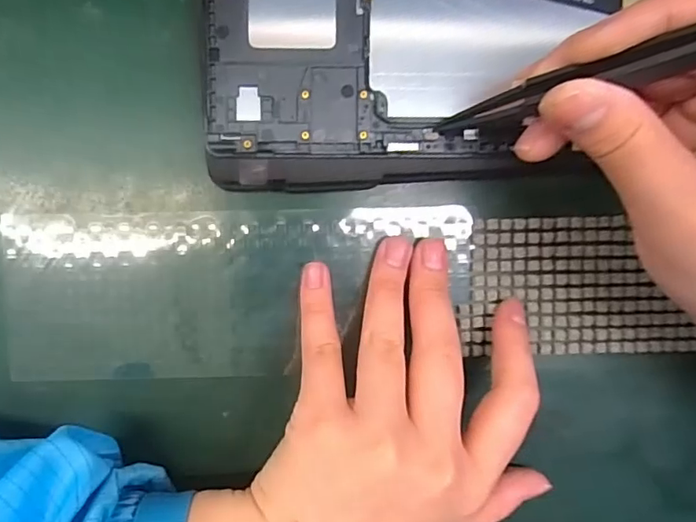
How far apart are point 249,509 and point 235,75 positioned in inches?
6.07

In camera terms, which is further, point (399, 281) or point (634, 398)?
point (634, 398)

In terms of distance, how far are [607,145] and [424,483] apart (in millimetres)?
119

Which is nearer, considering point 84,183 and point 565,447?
point 84,183

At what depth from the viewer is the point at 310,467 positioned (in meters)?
0.177

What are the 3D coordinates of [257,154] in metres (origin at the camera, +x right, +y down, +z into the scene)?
(-0.034, -0.039, 0.192)

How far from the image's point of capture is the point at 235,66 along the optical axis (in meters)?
0.189

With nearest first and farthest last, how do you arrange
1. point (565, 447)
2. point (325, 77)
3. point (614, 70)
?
point (614, 70)
point (325, 77)
point (565, 447)

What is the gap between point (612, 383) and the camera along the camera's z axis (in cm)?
24.4

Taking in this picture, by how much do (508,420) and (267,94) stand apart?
0.148 metres

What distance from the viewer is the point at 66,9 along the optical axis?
0.667ft

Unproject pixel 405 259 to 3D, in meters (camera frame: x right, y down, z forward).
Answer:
(0.022, 0.000, 0.220)

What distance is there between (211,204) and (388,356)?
9.4 cm

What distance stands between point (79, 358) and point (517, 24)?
21.5 centimetres

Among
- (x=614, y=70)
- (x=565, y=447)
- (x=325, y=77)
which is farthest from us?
(x=565, y=447)

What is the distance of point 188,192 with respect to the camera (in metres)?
0.212

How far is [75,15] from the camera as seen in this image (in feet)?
0.667

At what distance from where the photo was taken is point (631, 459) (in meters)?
0.250

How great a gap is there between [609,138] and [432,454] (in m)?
0.112

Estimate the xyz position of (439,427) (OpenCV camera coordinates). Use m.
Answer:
(0.031, 0.058, 0.186)

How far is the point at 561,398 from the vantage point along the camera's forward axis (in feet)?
0.792

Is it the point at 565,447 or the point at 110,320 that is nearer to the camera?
the point at 110,320

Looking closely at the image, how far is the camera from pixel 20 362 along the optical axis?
0.669ft
